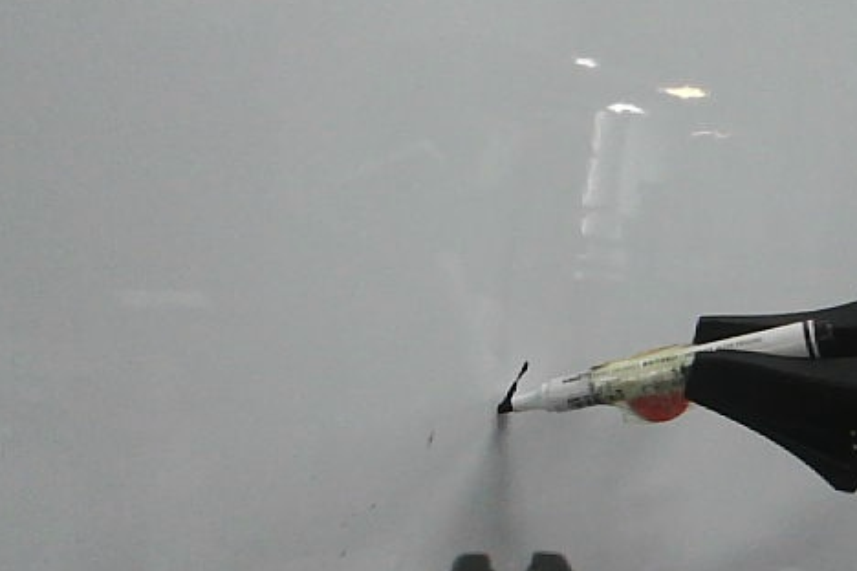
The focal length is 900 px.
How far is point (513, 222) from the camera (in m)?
0.36
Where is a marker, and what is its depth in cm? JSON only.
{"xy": [632, 381], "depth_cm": 36.1}
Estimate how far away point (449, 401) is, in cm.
36.2
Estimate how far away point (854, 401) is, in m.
0.31
